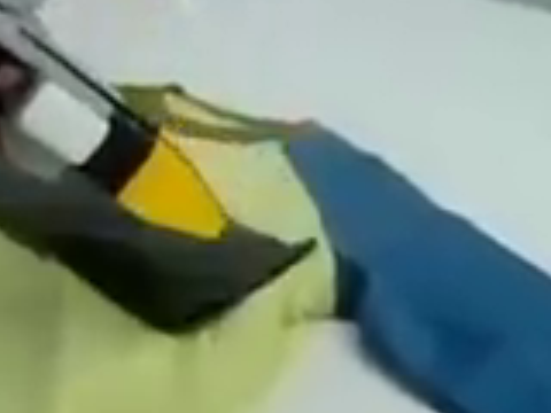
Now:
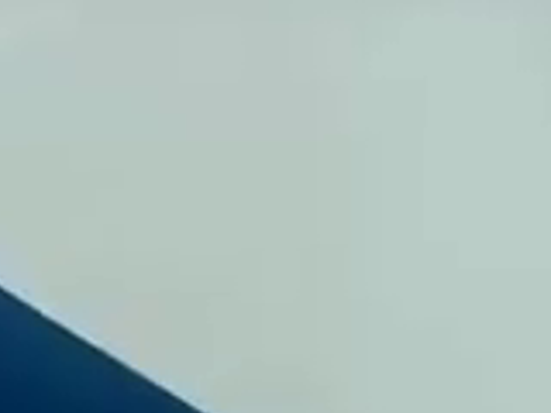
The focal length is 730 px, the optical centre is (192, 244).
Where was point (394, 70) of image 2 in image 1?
out of view
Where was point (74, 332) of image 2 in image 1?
out of view
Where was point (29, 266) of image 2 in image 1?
out of view
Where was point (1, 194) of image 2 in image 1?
out of view
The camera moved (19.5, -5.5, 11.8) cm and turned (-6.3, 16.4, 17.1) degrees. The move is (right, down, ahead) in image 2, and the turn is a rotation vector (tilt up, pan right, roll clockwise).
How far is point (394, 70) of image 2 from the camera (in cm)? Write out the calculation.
In image 1: out of view, so can't triangulate
Depth ≈ 35.5 cm
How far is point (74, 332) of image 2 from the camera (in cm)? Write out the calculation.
In image 1: out of view, so can't triangulate
Depth ≈ 22.2 cm
